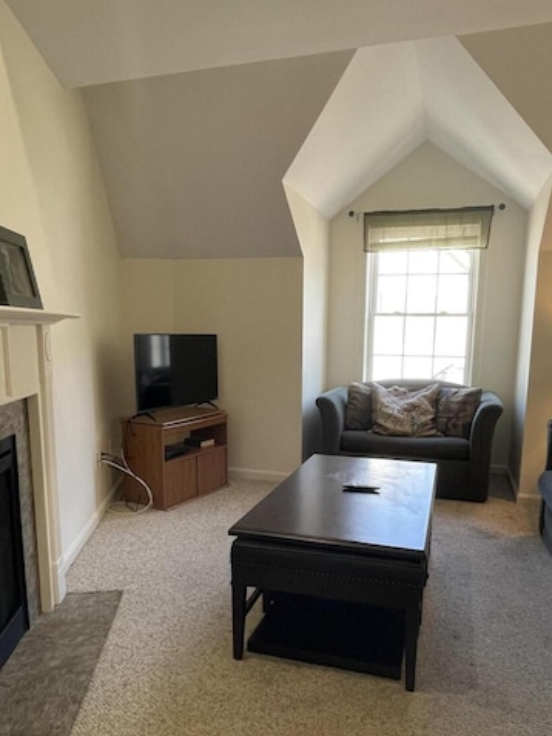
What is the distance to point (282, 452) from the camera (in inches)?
165

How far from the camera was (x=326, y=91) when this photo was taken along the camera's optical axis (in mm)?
3092

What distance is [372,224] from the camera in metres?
4.78

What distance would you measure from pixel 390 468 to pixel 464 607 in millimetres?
780

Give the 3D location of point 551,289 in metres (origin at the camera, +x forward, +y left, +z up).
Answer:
(3.60, -1.94, 0.53)

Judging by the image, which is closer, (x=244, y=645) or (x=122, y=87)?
(x=244, y=645)

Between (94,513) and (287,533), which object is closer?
(287,533)

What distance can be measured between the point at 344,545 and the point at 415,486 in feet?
2.54

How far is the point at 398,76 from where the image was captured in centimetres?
347

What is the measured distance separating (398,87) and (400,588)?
3.24 metres

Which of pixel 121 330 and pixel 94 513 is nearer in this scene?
pixel 94 513

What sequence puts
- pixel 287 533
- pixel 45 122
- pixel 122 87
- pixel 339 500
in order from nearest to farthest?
pixel 287 533, pixel 339 500, pixel 45 122, pixel 122 87

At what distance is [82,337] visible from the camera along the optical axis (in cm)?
324

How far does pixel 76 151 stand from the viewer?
126 inches

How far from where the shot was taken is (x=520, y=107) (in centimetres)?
294

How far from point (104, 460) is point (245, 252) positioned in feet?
6.13

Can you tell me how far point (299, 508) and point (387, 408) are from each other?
2276mm

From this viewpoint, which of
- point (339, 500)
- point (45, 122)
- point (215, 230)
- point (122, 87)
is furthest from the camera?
point (215, 230)

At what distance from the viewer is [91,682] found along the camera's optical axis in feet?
5.93

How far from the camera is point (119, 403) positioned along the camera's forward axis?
3943 millimetres

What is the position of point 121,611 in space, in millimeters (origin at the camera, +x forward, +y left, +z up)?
(2279, 701, -1121)

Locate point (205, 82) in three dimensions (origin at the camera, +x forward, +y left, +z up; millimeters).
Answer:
(3161, 383, 1581)

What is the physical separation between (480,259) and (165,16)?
10.7 feet
